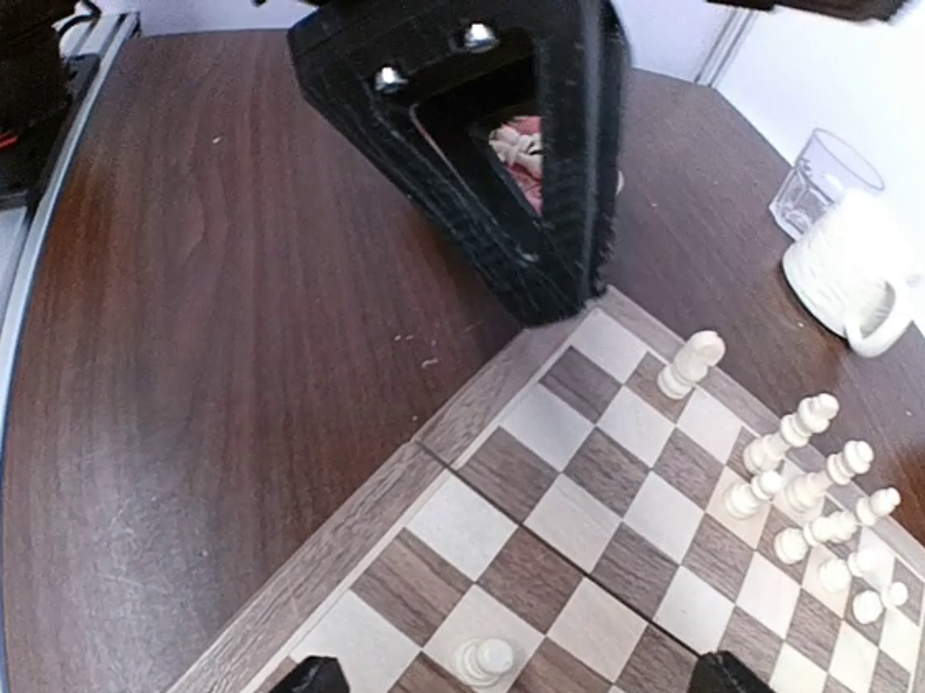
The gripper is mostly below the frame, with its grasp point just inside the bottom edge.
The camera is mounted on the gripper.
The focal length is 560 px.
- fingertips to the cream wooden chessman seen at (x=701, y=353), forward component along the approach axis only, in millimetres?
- Approx. 160 mm.
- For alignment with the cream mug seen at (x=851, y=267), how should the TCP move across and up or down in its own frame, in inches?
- Right: 9.7 in / up: 1.2 in.
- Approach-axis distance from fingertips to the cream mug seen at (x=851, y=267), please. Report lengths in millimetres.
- Approx. 294 mm.
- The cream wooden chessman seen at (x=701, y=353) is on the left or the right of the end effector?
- Right.
